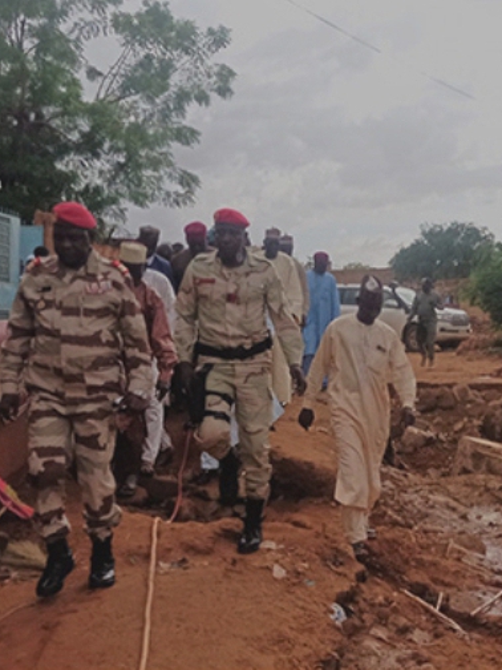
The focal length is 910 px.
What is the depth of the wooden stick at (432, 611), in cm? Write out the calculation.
Opposite edges: (402, 588), (466, 634)
True size ≈ 46.8 cm
Size in pixels = sqrt((466 - 402)^2 + (634 - 588)^2) = 79 px
Depth = focal length * true size / size in pixels = 910 * 46.8 / 79 = 539.1 cm
